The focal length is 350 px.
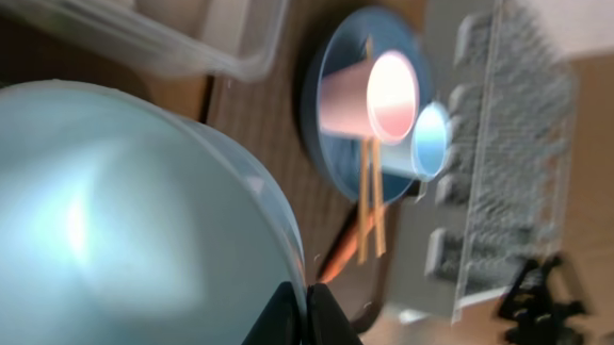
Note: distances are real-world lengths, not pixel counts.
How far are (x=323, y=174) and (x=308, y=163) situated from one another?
0.027m

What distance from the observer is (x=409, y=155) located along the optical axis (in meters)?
0.348

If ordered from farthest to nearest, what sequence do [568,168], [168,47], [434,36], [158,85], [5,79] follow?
[568,168], [434,36], [158,85], [5,79], [168,47]

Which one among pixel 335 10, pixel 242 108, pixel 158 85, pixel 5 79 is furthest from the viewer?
pixel 335 10

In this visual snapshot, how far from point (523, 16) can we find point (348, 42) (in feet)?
1.208

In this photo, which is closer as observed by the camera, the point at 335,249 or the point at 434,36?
the point at 335,249

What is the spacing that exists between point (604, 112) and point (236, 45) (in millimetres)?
1041

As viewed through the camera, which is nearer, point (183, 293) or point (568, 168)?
point (183, 293)

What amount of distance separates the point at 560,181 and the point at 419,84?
58.7 centimetres

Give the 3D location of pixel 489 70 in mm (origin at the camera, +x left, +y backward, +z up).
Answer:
(-232, -443, 129)

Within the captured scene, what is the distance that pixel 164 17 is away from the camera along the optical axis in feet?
0.837

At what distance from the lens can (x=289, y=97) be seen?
0.342m

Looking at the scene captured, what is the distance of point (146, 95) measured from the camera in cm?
25.0

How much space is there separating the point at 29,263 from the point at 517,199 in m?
0.795

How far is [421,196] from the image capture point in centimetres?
47.1

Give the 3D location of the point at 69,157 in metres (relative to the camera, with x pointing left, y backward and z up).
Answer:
(0.080, -0.115, 0.005)

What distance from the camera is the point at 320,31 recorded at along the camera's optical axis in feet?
1.208

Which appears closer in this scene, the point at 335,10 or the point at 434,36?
the point at 335,10

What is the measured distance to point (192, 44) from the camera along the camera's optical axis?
0.561 feet

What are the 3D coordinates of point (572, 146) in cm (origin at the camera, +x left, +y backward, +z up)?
(-70.3, -92.0, 6.9)

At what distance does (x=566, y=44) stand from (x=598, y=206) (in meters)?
0.410

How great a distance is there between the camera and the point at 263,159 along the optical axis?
0.324 m

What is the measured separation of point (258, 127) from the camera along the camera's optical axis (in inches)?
12.55
